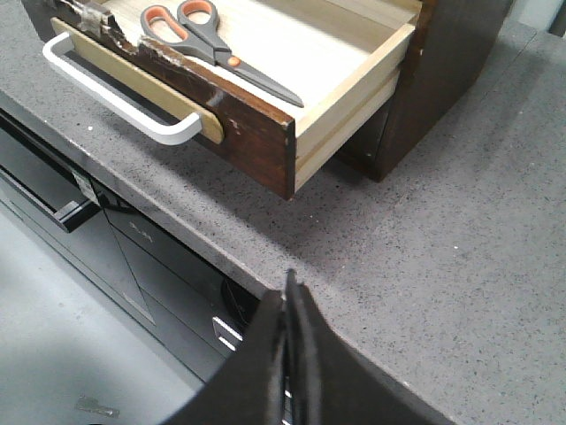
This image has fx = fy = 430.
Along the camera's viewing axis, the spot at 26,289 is 1243 mm out.
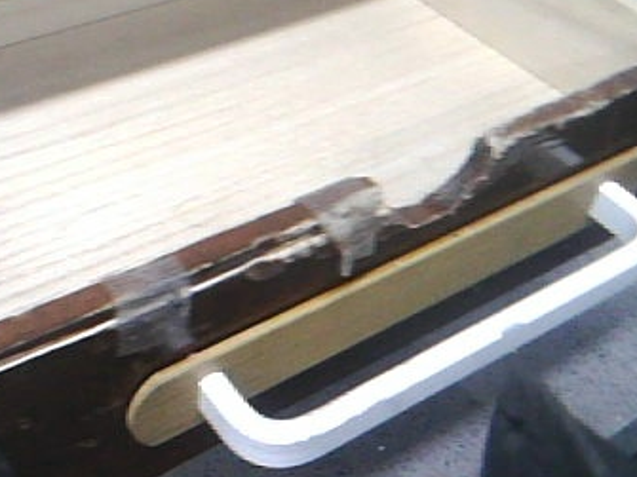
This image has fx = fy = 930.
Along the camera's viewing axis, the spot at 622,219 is 312 mm out.
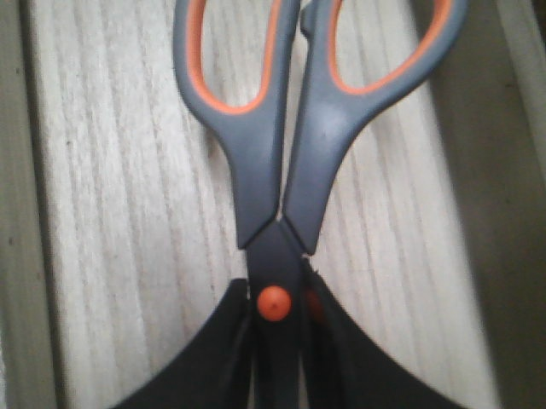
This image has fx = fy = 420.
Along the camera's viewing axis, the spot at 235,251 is 160 mm out.
